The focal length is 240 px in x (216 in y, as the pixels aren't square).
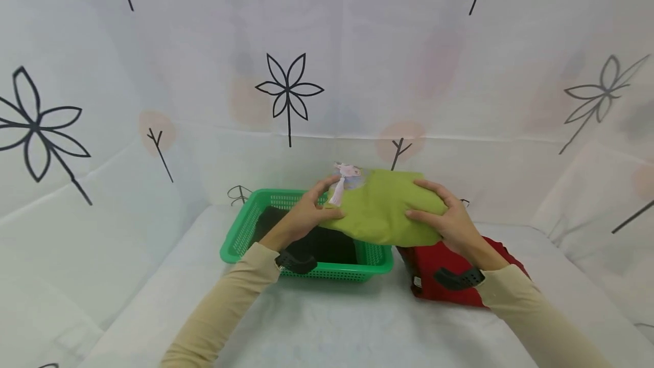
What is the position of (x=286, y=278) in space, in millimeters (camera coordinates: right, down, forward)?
(-72, 237, 546)

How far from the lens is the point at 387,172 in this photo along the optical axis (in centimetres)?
48.8

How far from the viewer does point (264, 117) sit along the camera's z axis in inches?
21.46

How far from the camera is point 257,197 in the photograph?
636 mm

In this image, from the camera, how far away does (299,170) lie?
2.075 feet

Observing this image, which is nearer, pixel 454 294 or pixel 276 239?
pixel 276 239

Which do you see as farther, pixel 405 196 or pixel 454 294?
pixel 454 294

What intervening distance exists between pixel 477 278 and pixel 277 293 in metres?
0.37

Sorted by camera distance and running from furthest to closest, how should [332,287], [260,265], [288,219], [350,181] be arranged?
1. [332,287]
2. [350,181]
3. [288,219]
4. [260,265]

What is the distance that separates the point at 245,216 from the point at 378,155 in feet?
1.19

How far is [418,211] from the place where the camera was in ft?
1.32

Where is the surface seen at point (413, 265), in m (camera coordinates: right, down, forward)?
(0.213, 0.202, 0.538)

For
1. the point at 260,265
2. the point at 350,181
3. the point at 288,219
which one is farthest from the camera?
the point at 350,181

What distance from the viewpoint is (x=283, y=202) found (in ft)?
2.29

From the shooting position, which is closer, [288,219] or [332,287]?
[288,219]

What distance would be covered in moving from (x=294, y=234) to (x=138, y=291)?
399 millimetres

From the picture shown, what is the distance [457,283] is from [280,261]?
268mm

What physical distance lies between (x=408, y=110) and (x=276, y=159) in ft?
1.08

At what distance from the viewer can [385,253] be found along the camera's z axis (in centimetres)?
48.1

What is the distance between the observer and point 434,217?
0.38 meters

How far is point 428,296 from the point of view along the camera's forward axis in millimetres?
482

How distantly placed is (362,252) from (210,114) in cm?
52.0

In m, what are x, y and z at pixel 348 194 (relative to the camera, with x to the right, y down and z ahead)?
(0.057, 0.023, 0.454)
